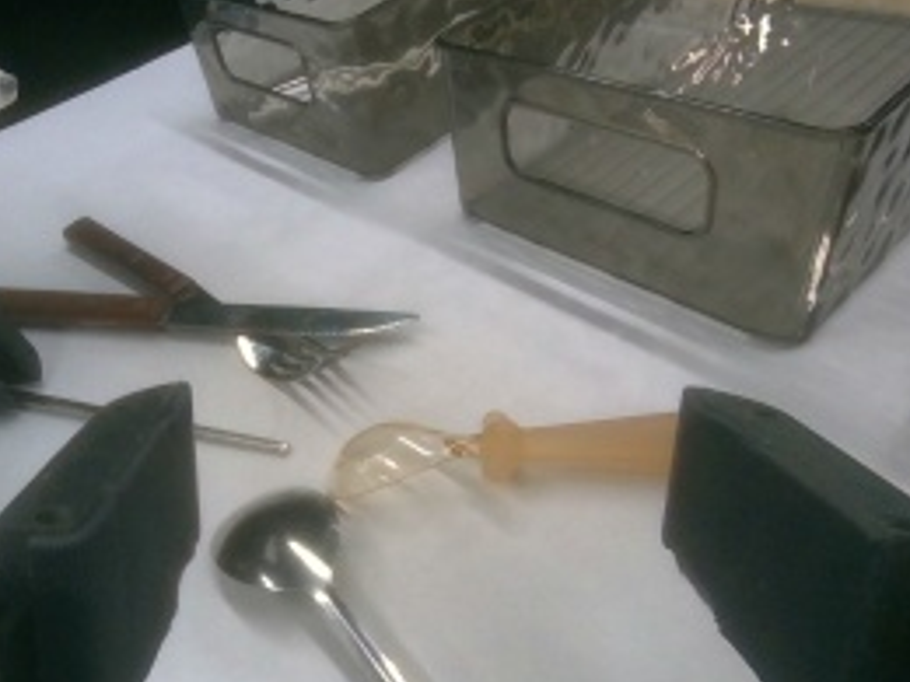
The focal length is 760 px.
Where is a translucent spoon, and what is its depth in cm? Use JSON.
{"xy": [614, 445], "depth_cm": 21.6}
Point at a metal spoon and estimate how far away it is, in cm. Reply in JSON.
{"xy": [278, 547], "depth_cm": 21.4}
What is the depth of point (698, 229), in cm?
24.1
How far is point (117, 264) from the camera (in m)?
0.351
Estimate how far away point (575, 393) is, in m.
0.249
